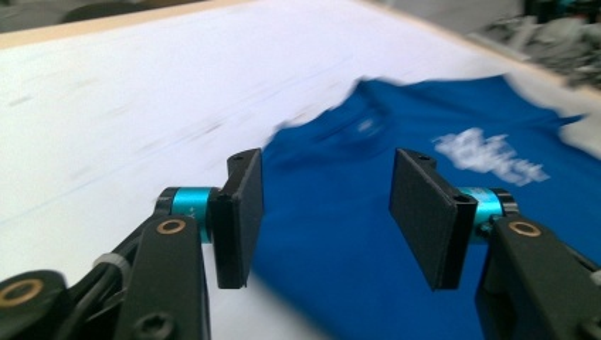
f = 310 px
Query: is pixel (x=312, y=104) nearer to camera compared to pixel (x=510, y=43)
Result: yes
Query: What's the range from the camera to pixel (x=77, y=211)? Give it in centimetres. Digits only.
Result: 18.0
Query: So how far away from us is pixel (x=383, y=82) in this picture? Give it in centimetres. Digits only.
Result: 32.2
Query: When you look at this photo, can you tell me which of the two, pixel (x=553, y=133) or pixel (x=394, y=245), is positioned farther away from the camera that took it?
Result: pixel (x=553, y=133)
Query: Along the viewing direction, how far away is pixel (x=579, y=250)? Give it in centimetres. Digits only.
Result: 21.6
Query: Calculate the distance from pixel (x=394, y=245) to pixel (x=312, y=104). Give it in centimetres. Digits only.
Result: 16.0
